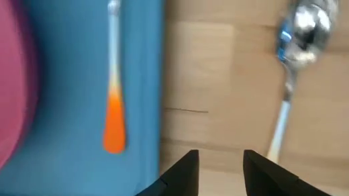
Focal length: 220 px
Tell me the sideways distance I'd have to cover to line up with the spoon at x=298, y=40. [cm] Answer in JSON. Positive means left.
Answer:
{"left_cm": -5.4}
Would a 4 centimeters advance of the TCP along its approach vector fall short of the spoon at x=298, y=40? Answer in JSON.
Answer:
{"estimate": true}
